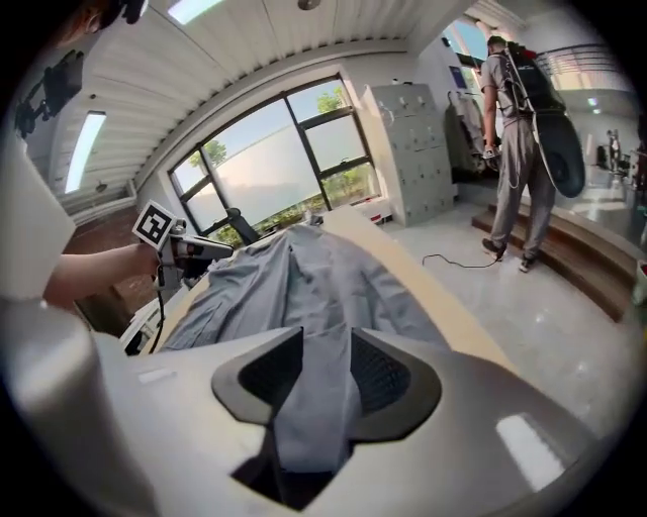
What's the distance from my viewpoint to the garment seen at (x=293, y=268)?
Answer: 41.2 centimeters, roughly.
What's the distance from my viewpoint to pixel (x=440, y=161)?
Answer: 152.9 centimeters, roughly.
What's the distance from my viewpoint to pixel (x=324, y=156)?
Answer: 210.7 centimeters, roughly.
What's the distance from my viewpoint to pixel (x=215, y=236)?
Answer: 259.7 centimeters, roughly.
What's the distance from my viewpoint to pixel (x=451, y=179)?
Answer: 163.8 centimeters, roughly.
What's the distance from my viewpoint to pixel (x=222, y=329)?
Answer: 28.5 centimeters, roughly.
